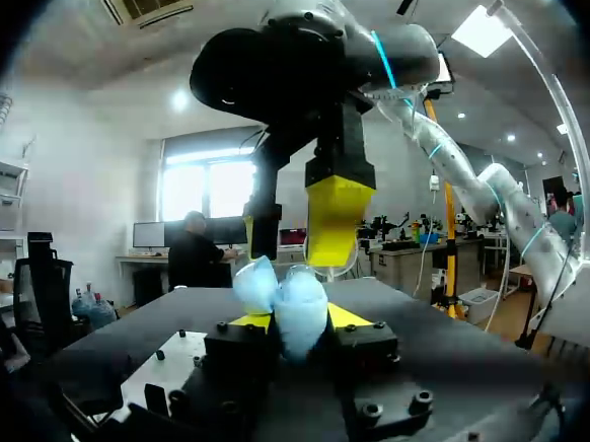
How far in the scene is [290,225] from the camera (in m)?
2.73

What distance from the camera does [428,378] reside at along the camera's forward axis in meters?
0.15

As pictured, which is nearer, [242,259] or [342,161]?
[342,161]

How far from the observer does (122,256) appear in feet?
6.20

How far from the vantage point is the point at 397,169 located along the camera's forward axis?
8.954ft

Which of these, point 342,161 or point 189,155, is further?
point 189,155

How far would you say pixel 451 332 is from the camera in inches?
9.09

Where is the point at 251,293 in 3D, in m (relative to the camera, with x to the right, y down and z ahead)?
(-0.017, 0.029, 0.082)

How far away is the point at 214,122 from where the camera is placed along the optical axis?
2576mm

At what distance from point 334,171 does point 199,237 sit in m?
1.74

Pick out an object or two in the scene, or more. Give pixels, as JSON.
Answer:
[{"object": "case", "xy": [287, 296]}]

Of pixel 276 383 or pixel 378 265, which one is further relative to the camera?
pixel 378 265

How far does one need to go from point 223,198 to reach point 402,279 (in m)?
2.42

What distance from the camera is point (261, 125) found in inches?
111.44

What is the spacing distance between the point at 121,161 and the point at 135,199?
60.4 cm

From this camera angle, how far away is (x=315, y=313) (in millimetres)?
77

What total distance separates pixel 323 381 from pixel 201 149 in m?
3.21

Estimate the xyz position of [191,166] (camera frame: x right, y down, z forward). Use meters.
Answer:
(-1.543, -0.808, 2.834)
